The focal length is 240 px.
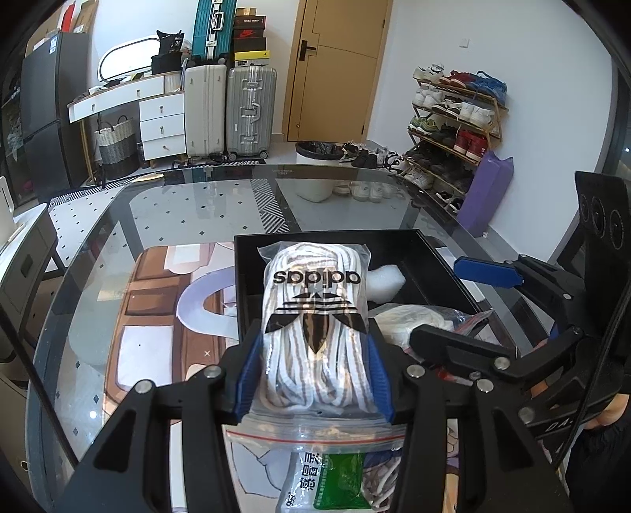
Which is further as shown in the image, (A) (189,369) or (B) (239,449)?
(A) (189,369)

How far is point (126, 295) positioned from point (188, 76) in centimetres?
168.8

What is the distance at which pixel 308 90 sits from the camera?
1.859 metres

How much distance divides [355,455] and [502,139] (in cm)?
174.7

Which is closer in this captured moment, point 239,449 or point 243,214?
point 239,449

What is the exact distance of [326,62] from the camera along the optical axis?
1698 mm

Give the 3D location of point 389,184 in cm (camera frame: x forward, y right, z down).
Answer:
(53.8, 17.8, -18.6)

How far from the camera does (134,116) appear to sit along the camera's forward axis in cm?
127.0

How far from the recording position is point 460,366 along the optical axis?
0.088 meters

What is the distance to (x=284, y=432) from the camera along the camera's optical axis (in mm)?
84

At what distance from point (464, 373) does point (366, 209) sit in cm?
36.0

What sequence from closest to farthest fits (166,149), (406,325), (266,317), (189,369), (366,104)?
(266,317) < (406,325) < (189,369) < (166,149) < (366,104)

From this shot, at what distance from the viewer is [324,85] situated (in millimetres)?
1867

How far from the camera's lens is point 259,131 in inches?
61.79

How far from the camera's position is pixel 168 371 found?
0.159 m

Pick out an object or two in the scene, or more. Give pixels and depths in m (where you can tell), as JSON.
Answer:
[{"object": "glass table", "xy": [189, 213]}, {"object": "patterned mat", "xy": [157, 315], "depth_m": 0.194}, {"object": "green packet", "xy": [338, 481]}, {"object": "black tray", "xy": [429, 252], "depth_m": 0.212}]

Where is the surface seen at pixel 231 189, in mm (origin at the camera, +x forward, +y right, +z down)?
(409, -150, -133)

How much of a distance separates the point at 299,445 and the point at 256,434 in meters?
0.019
